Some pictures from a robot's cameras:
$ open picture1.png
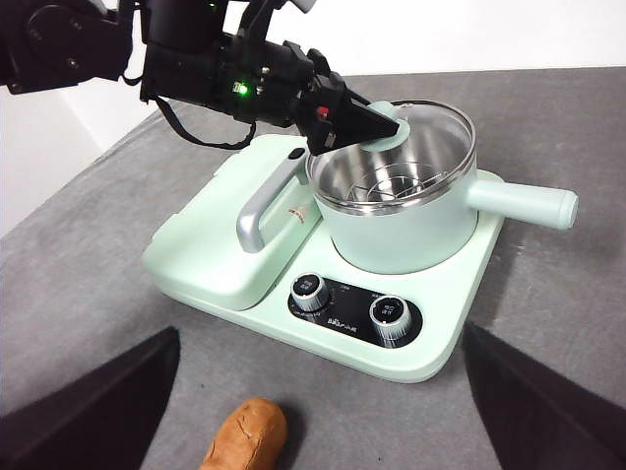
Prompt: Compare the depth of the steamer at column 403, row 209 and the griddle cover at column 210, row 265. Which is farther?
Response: griddle cover

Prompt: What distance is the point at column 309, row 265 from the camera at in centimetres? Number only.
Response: 46.3

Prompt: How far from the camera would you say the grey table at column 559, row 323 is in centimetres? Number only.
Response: 39.4

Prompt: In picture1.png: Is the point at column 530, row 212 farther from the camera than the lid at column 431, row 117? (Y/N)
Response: N

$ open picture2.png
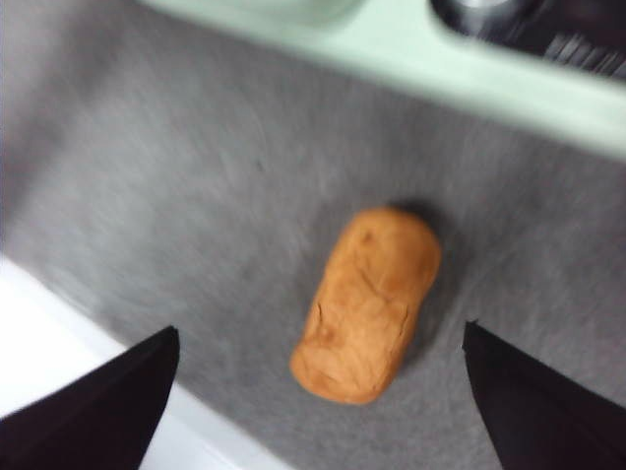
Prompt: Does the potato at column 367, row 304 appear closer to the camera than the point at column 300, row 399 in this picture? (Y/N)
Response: Y

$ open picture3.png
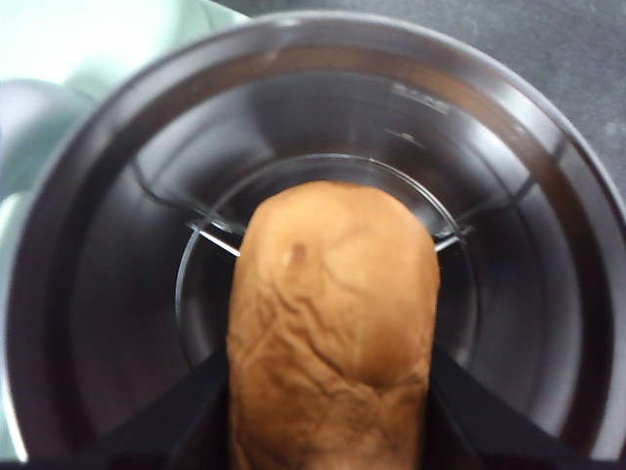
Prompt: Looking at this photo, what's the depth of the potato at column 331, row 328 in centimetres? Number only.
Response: 8.3

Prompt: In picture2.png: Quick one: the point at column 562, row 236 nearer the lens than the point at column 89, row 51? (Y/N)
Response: Y

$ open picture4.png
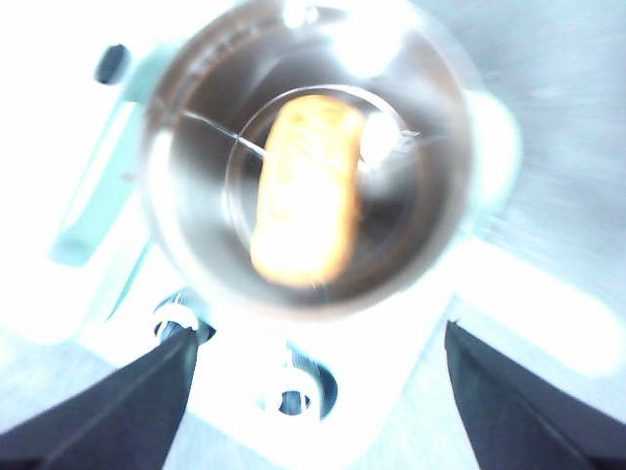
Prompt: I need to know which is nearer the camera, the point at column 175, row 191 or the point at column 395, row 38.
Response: point at column 395, row 38

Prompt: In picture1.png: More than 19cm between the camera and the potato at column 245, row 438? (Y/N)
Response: Y

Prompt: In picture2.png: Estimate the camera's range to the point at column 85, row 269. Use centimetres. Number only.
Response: 31.2

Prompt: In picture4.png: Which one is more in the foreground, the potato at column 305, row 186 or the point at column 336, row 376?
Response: potato at column 305, row 186

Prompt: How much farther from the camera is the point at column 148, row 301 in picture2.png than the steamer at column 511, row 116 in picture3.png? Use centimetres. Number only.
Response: 19.3

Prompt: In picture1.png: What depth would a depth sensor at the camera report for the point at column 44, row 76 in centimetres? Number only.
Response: 30.6

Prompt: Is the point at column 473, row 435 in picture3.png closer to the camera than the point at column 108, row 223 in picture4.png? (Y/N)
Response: Y

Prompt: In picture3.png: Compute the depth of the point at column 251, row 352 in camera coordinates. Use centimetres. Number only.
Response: 8.4

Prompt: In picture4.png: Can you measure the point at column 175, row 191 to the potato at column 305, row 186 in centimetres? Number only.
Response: 7.0

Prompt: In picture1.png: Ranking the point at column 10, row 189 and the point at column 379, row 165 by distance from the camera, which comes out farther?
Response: point at column 10, row 189

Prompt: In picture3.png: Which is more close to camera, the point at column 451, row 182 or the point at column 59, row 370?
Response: point at column 59, row 370

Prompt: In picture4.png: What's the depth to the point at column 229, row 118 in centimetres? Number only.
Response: 23.3

